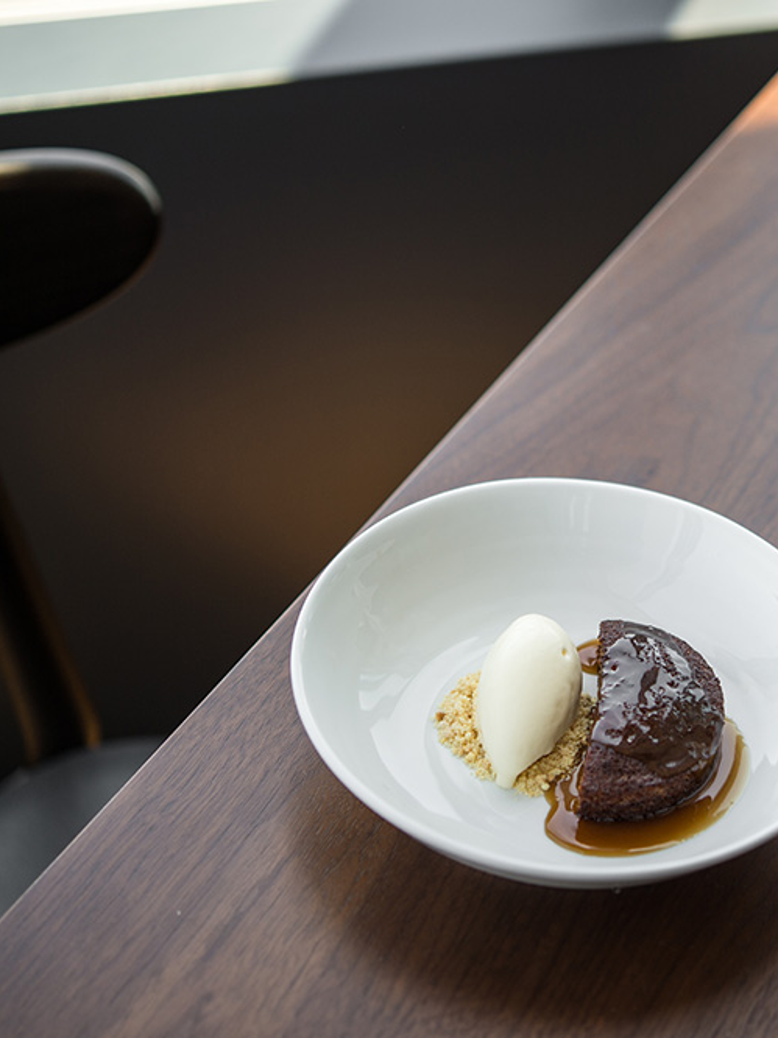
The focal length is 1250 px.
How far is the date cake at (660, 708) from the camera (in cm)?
52.7
